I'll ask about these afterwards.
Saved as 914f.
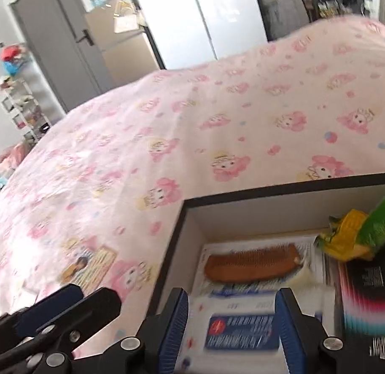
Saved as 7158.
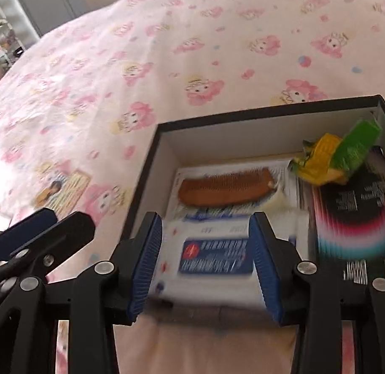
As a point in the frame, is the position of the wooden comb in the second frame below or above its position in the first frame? Above.
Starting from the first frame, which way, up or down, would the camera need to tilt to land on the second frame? Down.
